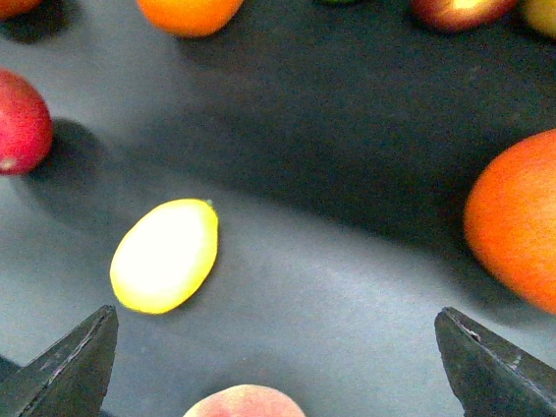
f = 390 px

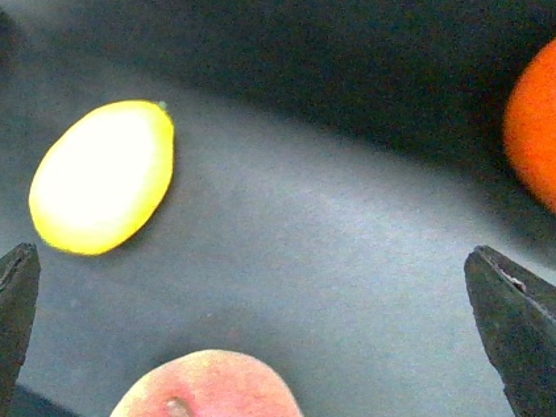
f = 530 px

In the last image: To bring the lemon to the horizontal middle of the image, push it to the right.
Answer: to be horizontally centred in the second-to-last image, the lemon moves right.
